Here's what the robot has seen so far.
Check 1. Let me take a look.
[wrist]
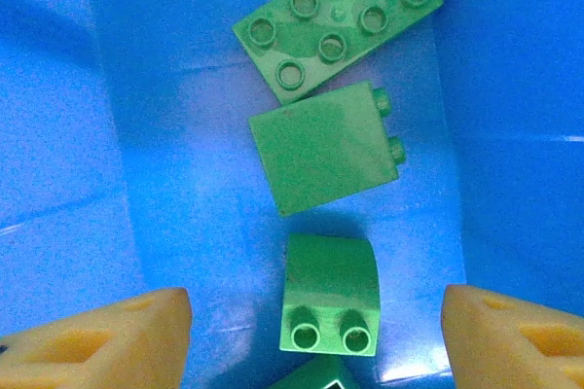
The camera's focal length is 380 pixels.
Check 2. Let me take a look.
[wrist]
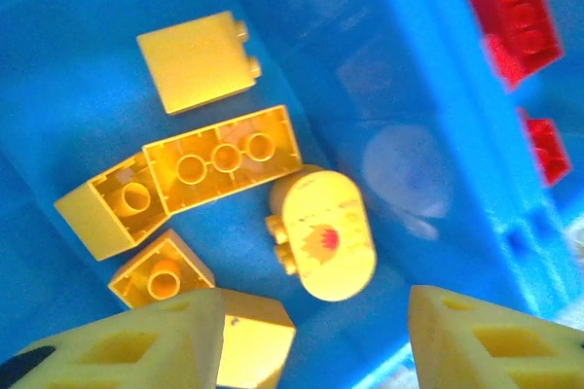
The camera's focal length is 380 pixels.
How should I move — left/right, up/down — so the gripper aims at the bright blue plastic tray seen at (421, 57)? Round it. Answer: right: 1 inch / up: 2 inches
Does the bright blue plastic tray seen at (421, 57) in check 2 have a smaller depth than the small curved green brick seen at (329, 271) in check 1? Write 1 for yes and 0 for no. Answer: 1
